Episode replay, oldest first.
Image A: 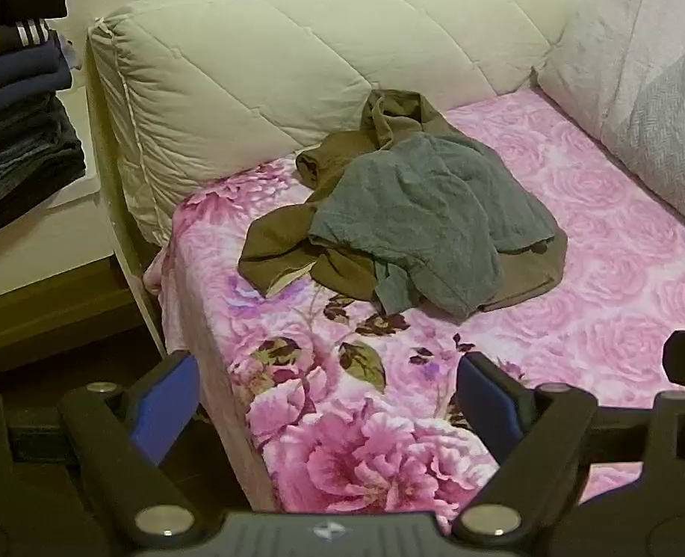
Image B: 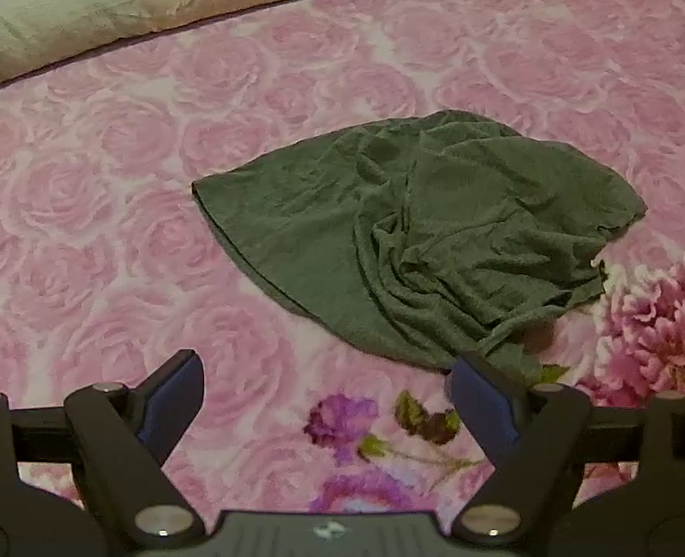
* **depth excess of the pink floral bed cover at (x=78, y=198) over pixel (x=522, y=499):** 48.1 cm
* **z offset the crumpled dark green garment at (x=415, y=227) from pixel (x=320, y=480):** 6.5 cm
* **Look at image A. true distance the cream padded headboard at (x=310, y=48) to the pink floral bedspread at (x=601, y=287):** 61.8 cm
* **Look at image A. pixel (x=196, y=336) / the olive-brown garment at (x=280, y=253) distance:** 17.8 cm
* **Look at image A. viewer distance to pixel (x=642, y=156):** 85.8 cm
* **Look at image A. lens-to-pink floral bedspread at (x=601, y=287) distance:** 71.9 cm
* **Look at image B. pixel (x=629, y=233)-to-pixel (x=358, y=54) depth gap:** 13.1 cm
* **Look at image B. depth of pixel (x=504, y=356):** 42.0 cm
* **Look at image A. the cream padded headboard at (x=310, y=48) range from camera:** 90.4 cm
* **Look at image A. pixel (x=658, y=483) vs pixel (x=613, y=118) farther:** pixel (x=613, y=118)
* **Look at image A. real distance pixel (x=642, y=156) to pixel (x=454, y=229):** 43.8 cm
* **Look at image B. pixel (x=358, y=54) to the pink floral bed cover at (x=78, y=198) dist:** 38.7 cm
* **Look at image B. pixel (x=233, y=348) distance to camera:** 47.0 cm
